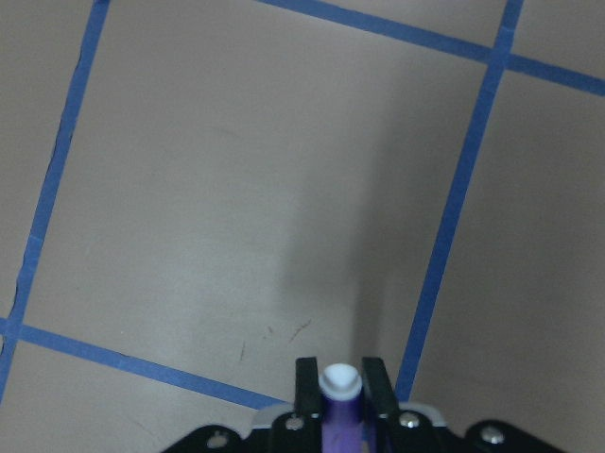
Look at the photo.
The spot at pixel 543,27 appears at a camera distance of 0.263 meters.
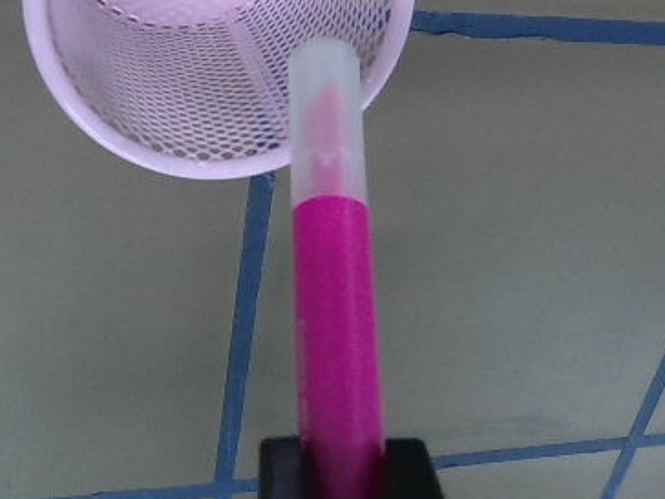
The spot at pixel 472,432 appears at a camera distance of 0.465 meters.
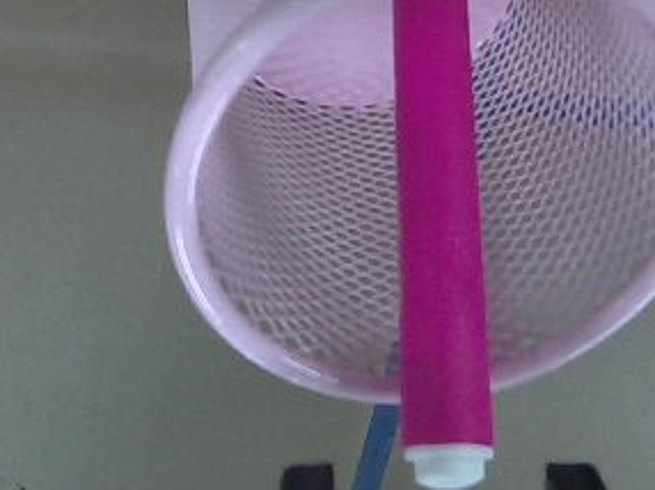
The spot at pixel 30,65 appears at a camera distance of 0.251 meters.
